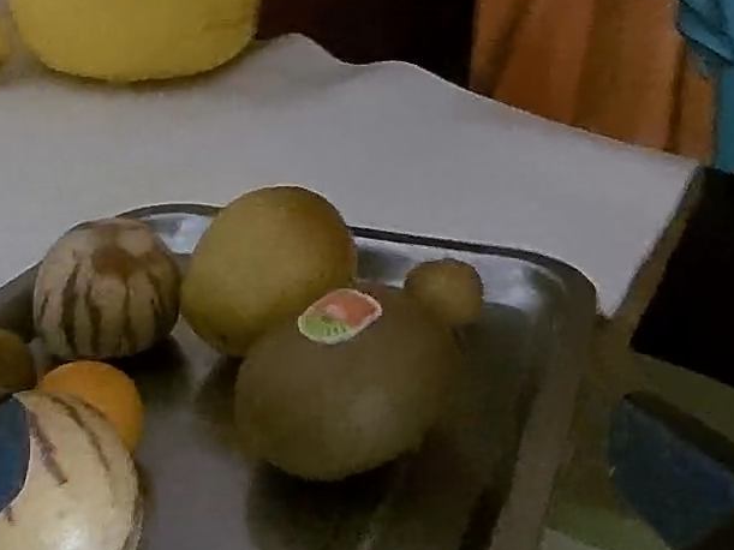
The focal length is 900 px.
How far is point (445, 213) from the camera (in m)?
0.430
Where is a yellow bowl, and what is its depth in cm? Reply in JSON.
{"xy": [97, 7], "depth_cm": 52.7}
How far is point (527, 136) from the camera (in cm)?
53.2
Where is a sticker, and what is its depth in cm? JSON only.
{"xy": [338, 317], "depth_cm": 23.3}
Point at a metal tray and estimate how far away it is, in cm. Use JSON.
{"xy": [430, 544], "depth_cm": 21.7}
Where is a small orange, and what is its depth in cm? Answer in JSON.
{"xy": [124, 393], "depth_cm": 24.0}
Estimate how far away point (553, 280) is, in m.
0.318
